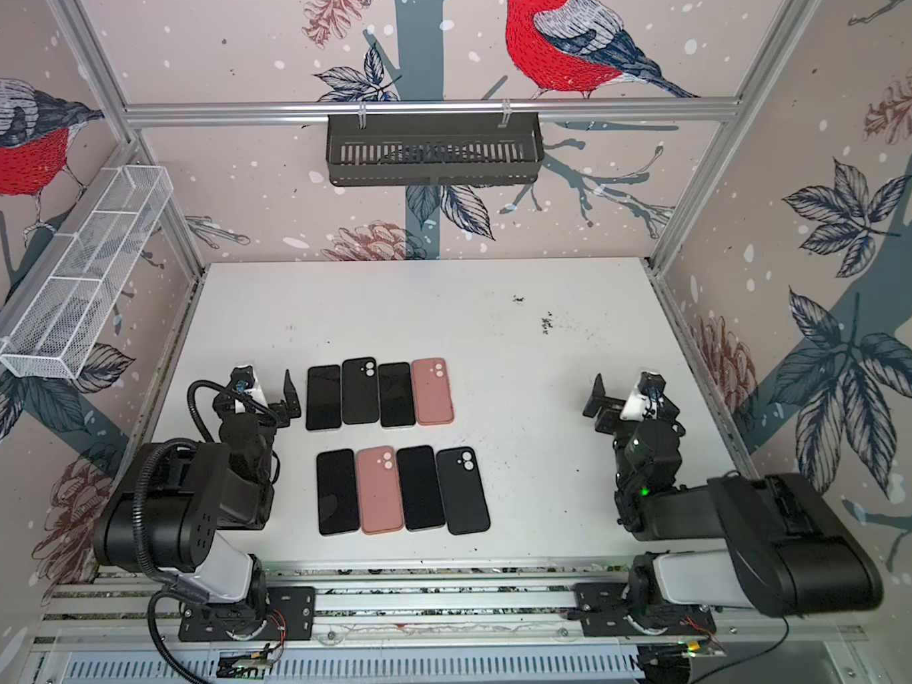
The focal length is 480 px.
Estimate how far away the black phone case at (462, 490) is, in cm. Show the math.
True size ≈ 14.9 cm
Endpoints: (455, 447), (469, 534)
Size in the image = √((469 - 455)² + (534 - 447)²) = 88 px
Distance from the camera = focal length · true size / size in the image = 480 · 14.9 / 88 = 81.3 cm
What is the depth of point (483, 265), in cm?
126.8
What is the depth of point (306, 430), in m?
0.950
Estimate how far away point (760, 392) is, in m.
0.930
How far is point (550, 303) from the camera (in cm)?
117.2
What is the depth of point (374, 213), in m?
1.191
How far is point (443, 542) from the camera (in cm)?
82.9
